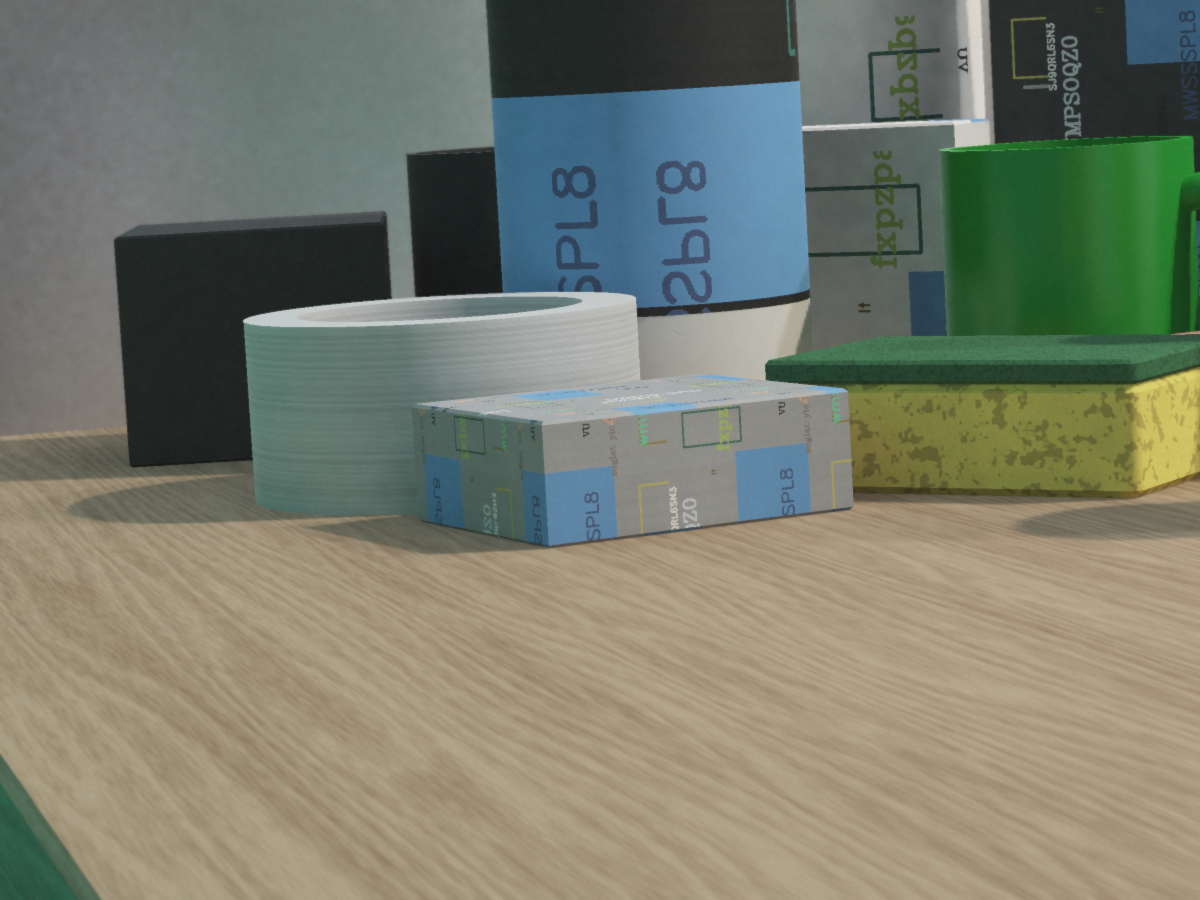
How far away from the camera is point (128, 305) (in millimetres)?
1045

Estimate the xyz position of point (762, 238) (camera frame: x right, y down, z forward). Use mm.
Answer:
(45, -59, 998)

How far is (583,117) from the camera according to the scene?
0.986 meters

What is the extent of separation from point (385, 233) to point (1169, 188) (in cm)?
24.2

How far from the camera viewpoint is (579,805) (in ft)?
1.780

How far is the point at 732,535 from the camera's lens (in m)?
0.833

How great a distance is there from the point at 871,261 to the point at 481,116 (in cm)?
354.3

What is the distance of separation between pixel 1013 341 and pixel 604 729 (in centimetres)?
34.3

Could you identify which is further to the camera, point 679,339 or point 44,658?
point 679,339

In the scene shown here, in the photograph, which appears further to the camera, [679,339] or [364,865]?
[679,339]

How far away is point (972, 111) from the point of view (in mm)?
1169

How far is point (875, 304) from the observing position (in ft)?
3.573

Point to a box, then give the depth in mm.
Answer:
(206,309), 1046 mm

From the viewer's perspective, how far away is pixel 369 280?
104.7 centimetres

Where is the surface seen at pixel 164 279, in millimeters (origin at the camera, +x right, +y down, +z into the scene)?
(-127, -50, 1045)

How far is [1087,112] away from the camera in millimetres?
1091

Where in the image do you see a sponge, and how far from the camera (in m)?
(1014, 412), 0.869 m

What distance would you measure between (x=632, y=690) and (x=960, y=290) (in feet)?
1.270

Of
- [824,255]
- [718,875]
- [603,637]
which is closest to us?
[718,875]
